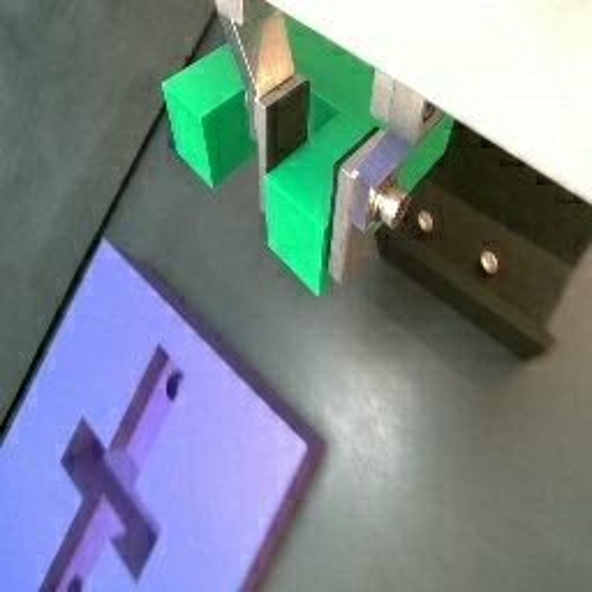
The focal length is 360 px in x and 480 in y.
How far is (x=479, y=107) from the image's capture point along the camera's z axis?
0.216ft

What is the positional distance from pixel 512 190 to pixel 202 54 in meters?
0.330

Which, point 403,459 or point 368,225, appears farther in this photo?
point 403,459

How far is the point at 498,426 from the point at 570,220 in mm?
113

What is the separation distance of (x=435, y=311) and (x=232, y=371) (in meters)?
0.156

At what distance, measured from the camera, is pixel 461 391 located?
25.9cm

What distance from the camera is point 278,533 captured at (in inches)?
10.47

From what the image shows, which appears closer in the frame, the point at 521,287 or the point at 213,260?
the point at 521,287

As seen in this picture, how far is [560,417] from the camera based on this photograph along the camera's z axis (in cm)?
23.7

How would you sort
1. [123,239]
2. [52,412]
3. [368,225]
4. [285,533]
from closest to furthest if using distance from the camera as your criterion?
1. [368,225]
2. [285,533]
3. [52,412]
4. [123,239]

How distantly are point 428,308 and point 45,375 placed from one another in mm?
328

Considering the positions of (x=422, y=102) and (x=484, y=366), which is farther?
(x=484, y=366)

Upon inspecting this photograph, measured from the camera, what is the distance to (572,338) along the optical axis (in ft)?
0.799

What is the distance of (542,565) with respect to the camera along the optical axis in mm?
227

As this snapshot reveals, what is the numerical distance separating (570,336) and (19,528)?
1.422 feet

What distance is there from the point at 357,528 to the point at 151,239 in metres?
0.283

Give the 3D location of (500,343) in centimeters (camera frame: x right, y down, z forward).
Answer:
(15.1, 2.4, 25.7)

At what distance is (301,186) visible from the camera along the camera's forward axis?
5.70 inches

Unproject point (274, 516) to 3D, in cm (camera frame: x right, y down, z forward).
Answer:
(-1.0, 10.7, 23.5)

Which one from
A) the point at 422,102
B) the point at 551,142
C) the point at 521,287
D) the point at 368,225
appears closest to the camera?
the point at 551,142

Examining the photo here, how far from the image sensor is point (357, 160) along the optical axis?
117 mm

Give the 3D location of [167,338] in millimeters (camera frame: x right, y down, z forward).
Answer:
(-95, 24, 283)

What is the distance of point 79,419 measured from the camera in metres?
0.296
